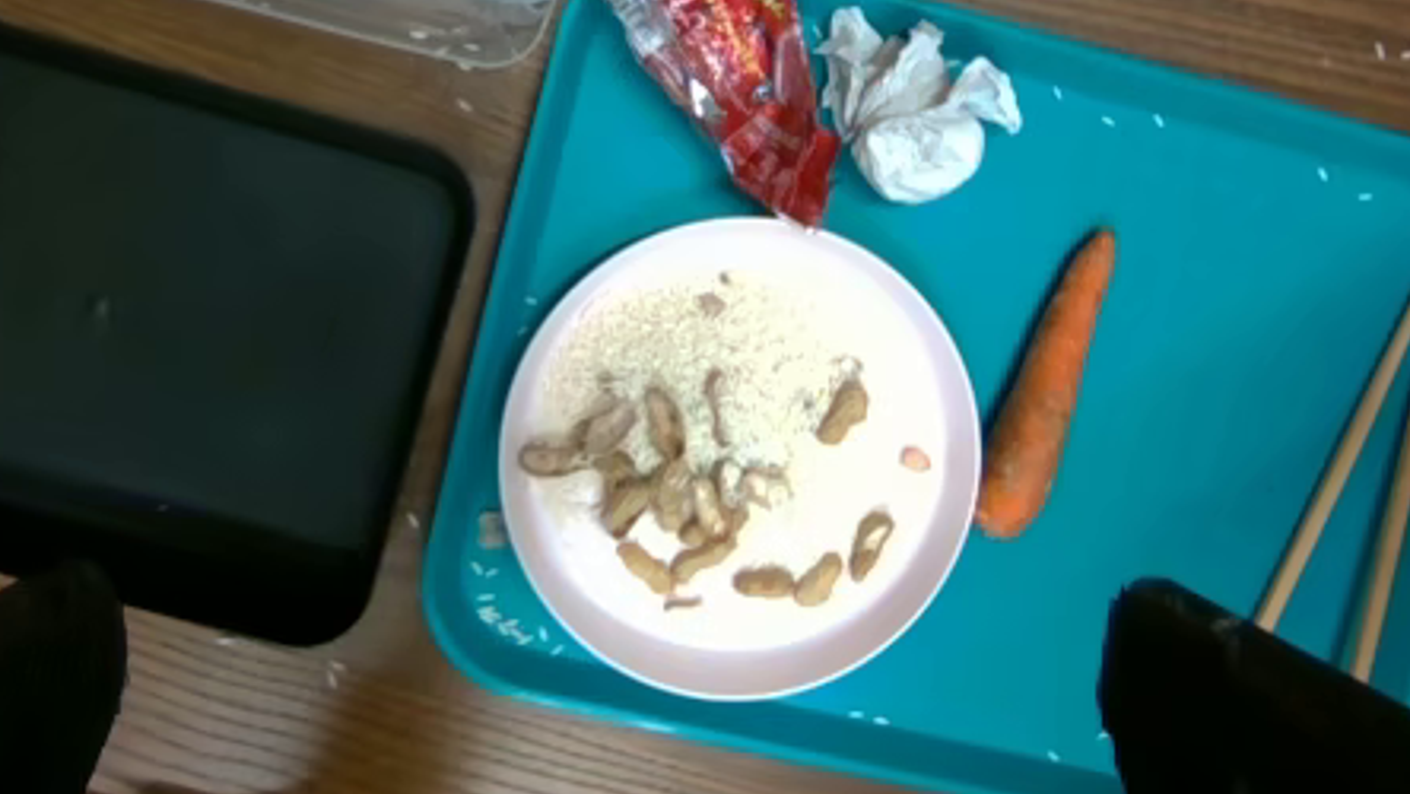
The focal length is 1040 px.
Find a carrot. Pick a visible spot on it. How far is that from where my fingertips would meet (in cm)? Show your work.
Where the fingertips would meet: pixel (606, 619), depth ~ 9.5 cm
Carrot: pixel (1027, 446), depth ~ 39.7 cm
Ahead = object depth - fingertip depth = 39.7 - 9.5 = 30.2 cm
Right of the fingertips ~ 16.0 cm
Down from the fingertips ~ 4.0 cm
Total distance = sqrt(ahead**2 + right**2 + down**2) = sqrt(30.2**2 + 16.0**2 + 4.0**2) = 34.4 cm
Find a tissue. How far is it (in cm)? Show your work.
Position in the image: (913, 112)
Edges: (832, 17), (976, 170)
Apparent size = sqrt((976 - 832)**2 + (170 - 17)**2) = 210 px
Physical size ~ 8.0 cm
Depth = focal length * physical size / apparent size = 1040 * 8.0 / 210 = 39.6 cm
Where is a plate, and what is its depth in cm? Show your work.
Position in the image: (617, 620)
Edges: (739, 220), (739, 700)
Apparent size = 700 - 220 = 480 px
Physical size ~ 18.6 cm
Depth = focal length * physical size / apparent size = 1040 * 18.6 / 480 = 40.3 cm
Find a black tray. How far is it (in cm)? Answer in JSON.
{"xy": [46, 271], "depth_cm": 39.5}
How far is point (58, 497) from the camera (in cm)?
39.6
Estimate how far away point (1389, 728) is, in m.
0.065
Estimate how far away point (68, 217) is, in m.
0.395
